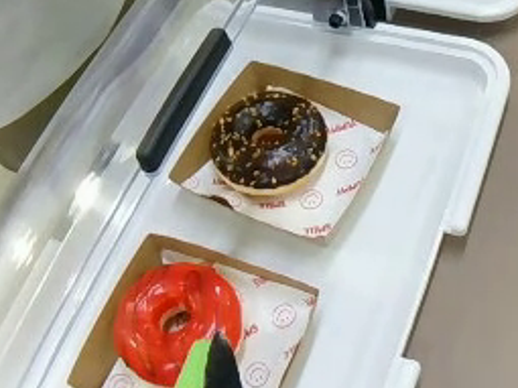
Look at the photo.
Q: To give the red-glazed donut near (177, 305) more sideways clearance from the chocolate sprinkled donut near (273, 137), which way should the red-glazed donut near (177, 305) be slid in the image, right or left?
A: left
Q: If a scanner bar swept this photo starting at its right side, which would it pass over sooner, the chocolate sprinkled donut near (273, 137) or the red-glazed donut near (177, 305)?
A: the chocolate sprinkled donut
